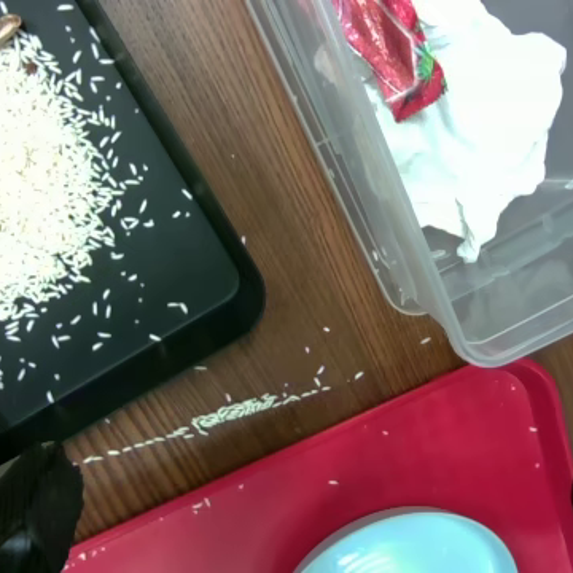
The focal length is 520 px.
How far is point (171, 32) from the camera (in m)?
0.26
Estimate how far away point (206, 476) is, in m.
0.32
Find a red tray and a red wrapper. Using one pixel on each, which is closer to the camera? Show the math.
Red tray: pixel (459, 451), depth ≈ 35.3 cm
Red wrapper: pixel (381, 24), depth ≈ 24.2 cm
Compare the depths: 24.2 < 35.3
Closer: red wrapper
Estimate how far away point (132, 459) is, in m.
0.30
